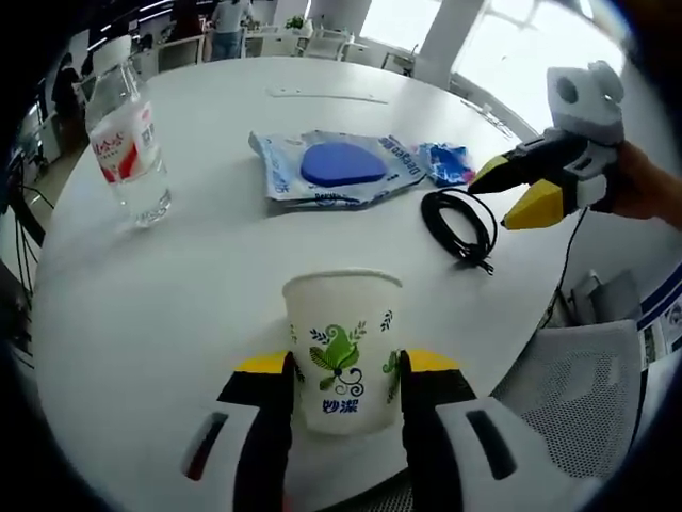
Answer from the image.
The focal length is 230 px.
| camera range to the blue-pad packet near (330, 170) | 9.2 inches |
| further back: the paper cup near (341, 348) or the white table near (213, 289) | The white table |
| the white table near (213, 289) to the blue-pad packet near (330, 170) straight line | 6.7 inches |
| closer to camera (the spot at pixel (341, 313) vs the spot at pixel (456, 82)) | The spot at pixel (341, 313) |
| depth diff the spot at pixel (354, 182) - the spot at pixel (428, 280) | 1.6 inches |
